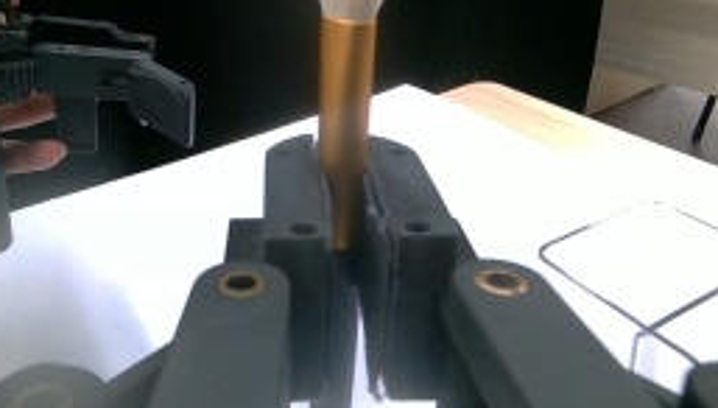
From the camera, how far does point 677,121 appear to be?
73.88 inches

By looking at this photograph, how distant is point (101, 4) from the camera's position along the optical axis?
1.065 metres

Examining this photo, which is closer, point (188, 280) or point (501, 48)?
point (188, 280)

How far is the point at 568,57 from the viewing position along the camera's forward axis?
133.5 centimetres

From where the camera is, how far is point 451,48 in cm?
153.8

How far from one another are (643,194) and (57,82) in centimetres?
37.3

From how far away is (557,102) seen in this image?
1402 mm

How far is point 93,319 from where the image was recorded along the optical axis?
1.194ft

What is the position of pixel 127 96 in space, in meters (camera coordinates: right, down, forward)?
(-0.100, -0.046, 0.248)

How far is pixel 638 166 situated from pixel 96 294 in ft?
1.352

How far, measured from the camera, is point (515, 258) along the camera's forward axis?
38.6cm

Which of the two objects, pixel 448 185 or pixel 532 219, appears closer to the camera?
pixel 532 219

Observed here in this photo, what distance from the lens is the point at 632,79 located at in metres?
1.976

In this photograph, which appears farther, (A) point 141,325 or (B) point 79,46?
(A) point 141,325

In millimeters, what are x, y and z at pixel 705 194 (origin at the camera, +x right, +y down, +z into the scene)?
(241, -9, 459)

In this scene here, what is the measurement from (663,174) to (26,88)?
17.45 inches

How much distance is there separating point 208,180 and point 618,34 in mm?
1439

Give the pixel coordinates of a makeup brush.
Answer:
(345, 79)
